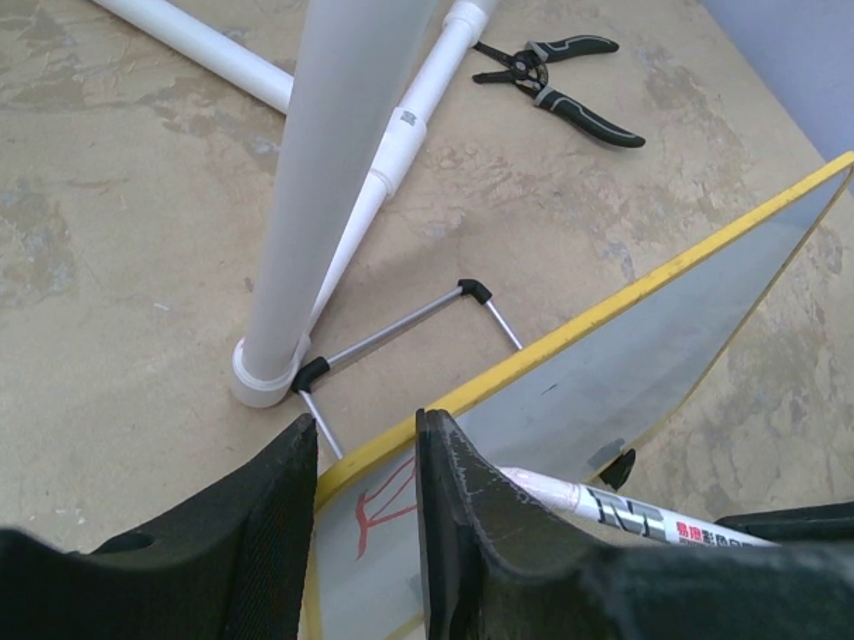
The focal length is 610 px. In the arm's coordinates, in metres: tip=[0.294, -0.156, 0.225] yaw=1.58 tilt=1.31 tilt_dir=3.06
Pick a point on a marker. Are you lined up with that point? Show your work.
Marker: at (624, 513)
Where the gripper would land if it went straight down: (366, 429)
Gap right in the image ≈ 0.085 m
Gap up in the image ≈ -0.016 m
Image right, in the arm's axes = (cos(yaw), sin(yaw)) = (cos(1.58), sin(1.58)) = (-0.009, 1.000)
Image up, in the arm's axes = (-sin(yaw), cos(yaw)) = (-1.000, -0.009)
Move = gap right * image right + gap up * image up = 0.085 * (-0.009, 1.000) + (-0.016) * (-1.000, -0.009) = (0.015, 0.085) m
Goal = tip + move = (0.294, -0.156) + (0.015, 0.085) = (0.309, -0.071) m
Length of the move = sqrt(0.015^2 + 0.085^2) = 0.086 m
Lined up (within 0.02 m)? 0.086 >= 0.02, so no
